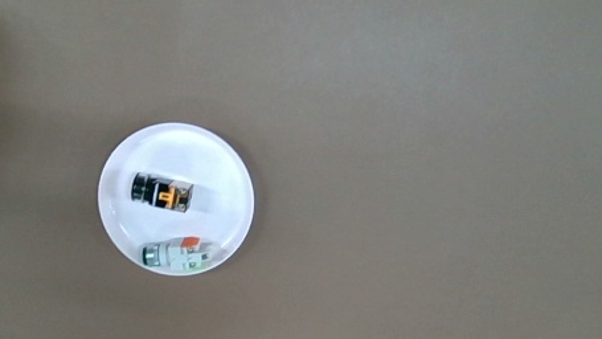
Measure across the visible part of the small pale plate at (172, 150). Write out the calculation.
Physical size ≈ 18.3 cm
Edge pixels: (98, 199), (253, 199)
Size in the image = 253 - 98 = 155 px
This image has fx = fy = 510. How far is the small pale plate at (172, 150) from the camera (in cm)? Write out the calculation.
Depth = focal length · physical size / size in the image = 510 · 18.3 / 155 = 60.2 cm
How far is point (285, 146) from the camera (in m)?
0.602
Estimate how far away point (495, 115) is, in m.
0.587
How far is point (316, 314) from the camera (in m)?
0.653
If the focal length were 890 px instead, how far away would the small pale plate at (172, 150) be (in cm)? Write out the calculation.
Depth = focal length · physical size / size in the image = 890 · 18.3 / 155 = 105.1 cm
